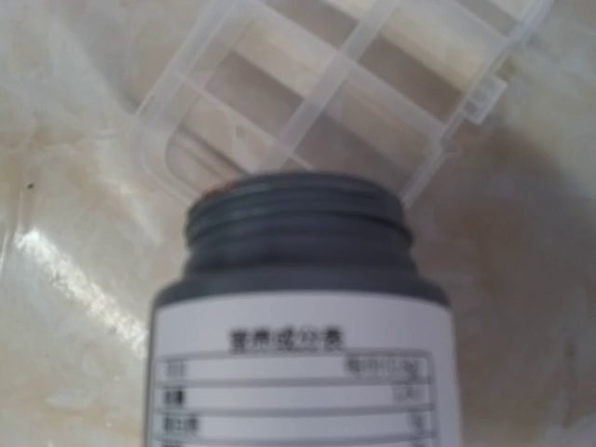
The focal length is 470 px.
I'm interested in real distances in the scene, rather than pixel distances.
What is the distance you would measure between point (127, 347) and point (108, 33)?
96 millimetres

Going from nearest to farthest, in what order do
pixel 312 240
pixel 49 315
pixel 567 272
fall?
pixel 312 240, pixel 567 272, pixel 49 315

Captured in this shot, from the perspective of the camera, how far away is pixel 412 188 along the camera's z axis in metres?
0.122

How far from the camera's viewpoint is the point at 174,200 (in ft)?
0.434

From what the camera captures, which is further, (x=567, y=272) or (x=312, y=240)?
(x=567, y=272)

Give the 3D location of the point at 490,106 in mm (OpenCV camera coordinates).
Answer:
(52, -31, 117)

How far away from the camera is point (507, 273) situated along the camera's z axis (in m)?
0.119

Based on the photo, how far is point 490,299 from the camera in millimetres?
120

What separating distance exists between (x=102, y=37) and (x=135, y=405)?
0.114 m

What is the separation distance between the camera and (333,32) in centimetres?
12.3

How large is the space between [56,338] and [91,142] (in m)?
0.064

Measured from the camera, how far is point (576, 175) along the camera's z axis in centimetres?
11.5

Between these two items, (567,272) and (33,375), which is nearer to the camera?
(567,272)

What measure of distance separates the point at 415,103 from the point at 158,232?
8.0 cm

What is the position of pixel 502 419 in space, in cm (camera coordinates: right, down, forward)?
(5.9, 5.5, 12.1)

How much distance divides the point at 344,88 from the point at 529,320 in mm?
80

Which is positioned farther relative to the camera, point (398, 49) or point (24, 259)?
point (24, 259)

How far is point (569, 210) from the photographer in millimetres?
116

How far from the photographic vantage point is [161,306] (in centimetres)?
6.6

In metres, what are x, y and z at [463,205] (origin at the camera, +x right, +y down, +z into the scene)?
(0.044, -0.005, 0.120)

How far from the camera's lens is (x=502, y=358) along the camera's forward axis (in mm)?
121

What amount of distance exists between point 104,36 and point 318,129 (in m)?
0.072

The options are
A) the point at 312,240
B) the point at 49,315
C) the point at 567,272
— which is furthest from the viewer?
the point at 49,315
